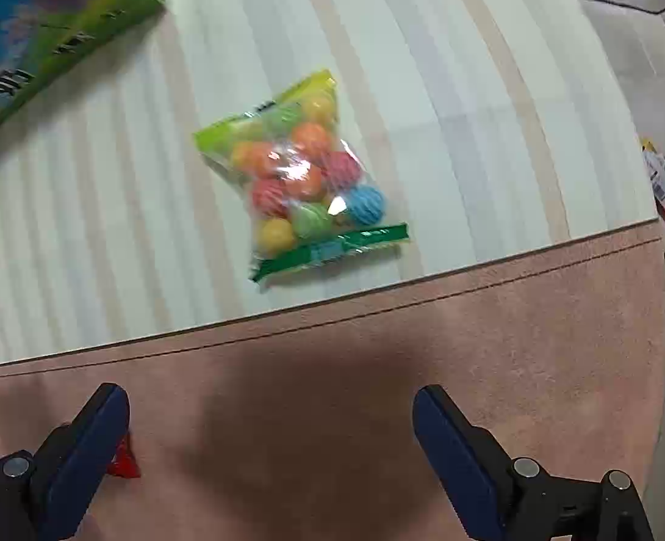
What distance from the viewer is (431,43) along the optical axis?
165 mm

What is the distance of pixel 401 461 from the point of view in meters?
0.193

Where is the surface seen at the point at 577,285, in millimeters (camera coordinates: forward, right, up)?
(171, 134, -7)

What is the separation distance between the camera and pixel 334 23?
0.170m

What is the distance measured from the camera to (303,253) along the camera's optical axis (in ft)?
0.576

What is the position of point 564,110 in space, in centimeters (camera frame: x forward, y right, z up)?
(16.0, 12.9, 8.4)

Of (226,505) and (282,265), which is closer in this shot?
(282,265)

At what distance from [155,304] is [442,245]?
159 millimetres

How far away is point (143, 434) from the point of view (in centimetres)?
20.8

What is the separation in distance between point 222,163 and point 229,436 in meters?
0.156

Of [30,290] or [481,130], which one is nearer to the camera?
[481,130]

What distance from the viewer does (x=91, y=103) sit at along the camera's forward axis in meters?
0.190

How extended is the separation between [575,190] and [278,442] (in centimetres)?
21.5

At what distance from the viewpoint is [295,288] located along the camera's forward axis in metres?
0.187

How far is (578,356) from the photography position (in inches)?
6.89

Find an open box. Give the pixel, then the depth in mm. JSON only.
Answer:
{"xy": [10, 46], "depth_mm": 146}

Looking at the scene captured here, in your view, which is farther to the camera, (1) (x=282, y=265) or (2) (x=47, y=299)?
(2) (x=47, y=299)

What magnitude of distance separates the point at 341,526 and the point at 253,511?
0.195 feet
